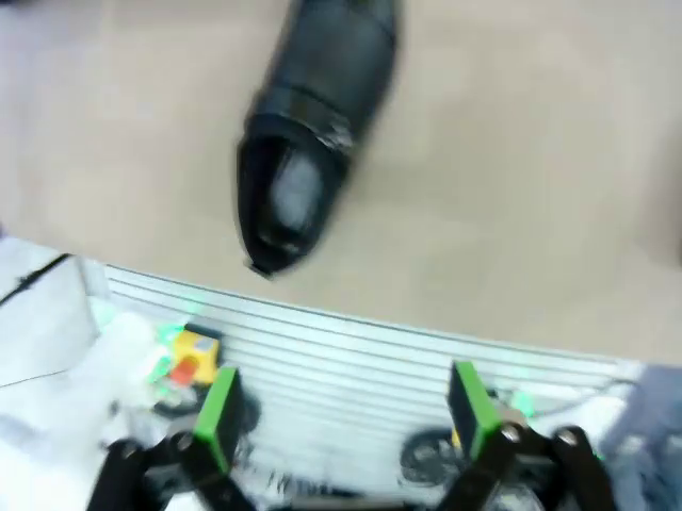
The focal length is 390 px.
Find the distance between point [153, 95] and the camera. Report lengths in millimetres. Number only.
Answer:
326
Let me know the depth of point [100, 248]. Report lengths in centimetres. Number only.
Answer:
43.5
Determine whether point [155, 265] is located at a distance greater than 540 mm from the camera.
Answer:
no
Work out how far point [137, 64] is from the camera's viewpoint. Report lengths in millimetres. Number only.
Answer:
313
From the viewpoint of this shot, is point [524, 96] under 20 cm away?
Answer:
no
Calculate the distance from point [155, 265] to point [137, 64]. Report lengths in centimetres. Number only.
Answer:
23.2
